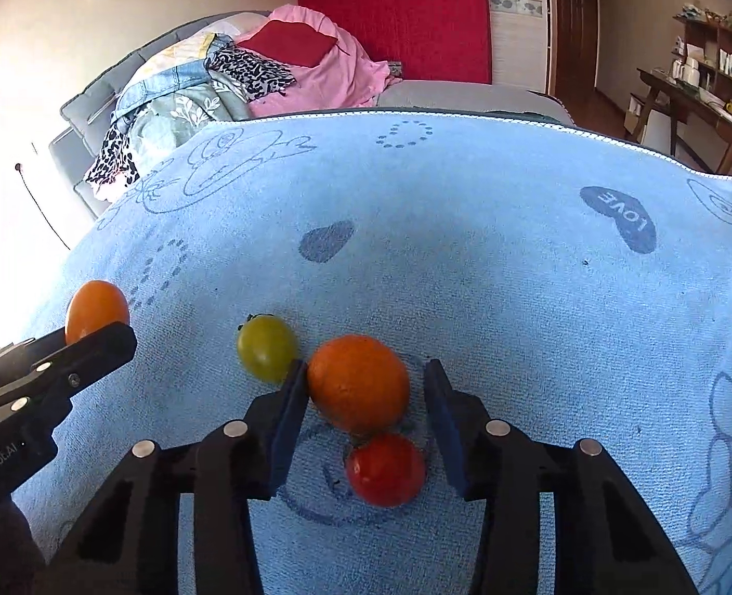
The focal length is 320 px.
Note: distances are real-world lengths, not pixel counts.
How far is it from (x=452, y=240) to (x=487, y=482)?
0.463 ft

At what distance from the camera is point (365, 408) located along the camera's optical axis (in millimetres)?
102

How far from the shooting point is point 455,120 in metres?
0.30

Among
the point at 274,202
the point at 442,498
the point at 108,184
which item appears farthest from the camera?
the point at 108,184

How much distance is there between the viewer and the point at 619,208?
17.7 cm

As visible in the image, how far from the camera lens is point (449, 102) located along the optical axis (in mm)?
1332

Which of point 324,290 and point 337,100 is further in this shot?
point 337,100

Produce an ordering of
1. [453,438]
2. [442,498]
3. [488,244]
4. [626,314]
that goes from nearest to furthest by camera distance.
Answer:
[453,438] < [442,498] < [626,314] < [488,244]

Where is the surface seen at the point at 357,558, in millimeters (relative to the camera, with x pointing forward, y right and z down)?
(90, -3, 97)

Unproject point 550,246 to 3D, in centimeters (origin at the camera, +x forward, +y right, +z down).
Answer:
(16.5, 10.9, -2.9)

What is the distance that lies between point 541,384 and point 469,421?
61 mm

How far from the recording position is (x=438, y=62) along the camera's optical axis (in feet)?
7.02

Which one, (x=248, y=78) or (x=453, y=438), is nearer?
(x=453, y=438)

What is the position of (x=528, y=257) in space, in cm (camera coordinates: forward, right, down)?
(16.3, 9.2, -2.2)

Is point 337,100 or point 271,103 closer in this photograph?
point 271,103

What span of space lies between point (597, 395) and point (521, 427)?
0.134 ft

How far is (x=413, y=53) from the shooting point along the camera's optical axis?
7.015 feet

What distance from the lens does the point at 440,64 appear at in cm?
214.6

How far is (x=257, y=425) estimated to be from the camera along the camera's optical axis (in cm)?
8.0

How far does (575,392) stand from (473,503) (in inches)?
2.54

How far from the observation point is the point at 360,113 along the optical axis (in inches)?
13.54

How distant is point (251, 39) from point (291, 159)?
154.7cm

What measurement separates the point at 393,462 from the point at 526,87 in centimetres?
331.1
